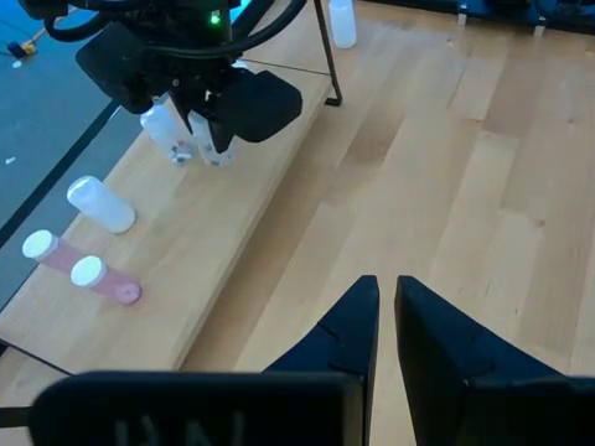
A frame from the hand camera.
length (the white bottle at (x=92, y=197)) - 7 centimeters
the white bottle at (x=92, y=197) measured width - 3 centimeters
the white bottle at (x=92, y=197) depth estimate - 38 centimeters
